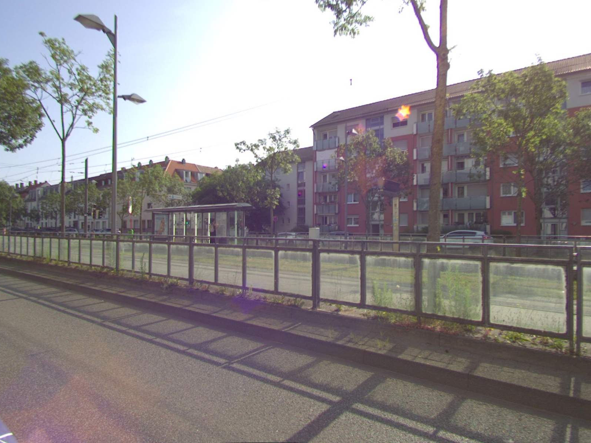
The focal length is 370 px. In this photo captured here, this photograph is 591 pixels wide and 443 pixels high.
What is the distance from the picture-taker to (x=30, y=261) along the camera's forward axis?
11767 mm

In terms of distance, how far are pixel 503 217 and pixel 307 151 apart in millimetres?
30843

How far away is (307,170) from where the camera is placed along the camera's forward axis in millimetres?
54540

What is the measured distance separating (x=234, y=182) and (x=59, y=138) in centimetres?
2697

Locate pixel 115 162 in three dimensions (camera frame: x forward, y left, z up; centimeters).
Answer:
(903, 458, 145)

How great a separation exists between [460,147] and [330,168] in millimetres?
14610

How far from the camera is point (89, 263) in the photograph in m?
9.92

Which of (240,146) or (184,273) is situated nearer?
(184,273)

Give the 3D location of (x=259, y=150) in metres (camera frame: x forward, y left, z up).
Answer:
(21.32, 2.13, 4.05)

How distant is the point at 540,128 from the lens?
23.4m

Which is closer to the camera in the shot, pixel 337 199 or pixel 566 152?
pixel 566 152

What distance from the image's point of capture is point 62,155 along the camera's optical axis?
39.8 feet

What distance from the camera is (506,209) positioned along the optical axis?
116 ft

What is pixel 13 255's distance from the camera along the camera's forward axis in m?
13.2

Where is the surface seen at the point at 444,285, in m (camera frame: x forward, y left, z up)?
(9.51, -3.69, -1.56)

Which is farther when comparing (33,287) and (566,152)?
(566,152)

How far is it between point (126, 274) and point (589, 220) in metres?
36.7

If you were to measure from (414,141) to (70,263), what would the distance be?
36.7 meters

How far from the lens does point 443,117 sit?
482cm

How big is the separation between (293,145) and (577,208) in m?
26.0

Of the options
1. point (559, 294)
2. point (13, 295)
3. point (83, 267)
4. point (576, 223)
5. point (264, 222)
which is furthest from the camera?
point (264, 222)

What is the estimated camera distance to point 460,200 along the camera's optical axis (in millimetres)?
37015

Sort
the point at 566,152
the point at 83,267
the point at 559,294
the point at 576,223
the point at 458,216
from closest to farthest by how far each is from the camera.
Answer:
the point at 559,294
the point at 83,267
the point at 566,152
the point at 576,223
the point at 458,216
